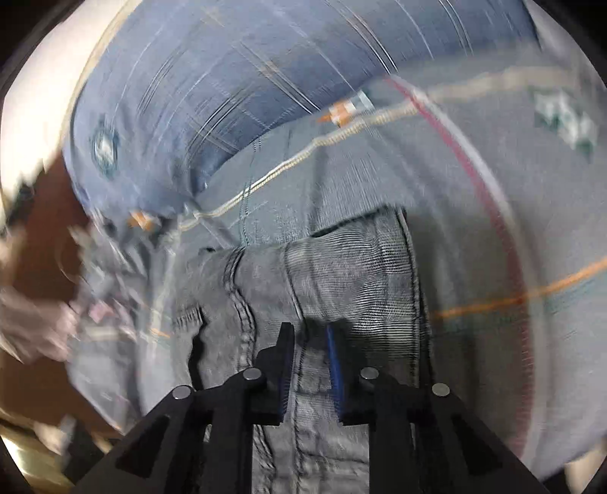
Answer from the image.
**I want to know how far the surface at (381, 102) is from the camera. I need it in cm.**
20.5cm or so.

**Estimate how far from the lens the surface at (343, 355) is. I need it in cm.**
I'd say 9.1cm.

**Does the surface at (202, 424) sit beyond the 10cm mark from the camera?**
no

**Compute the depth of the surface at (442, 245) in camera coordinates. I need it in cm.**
Its depth is about 13.0cm.

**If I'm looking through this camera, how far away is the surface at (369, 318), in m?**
0.109m or so.

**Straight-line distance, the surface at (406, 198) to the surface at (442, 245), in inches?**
I'd say 1.8in.

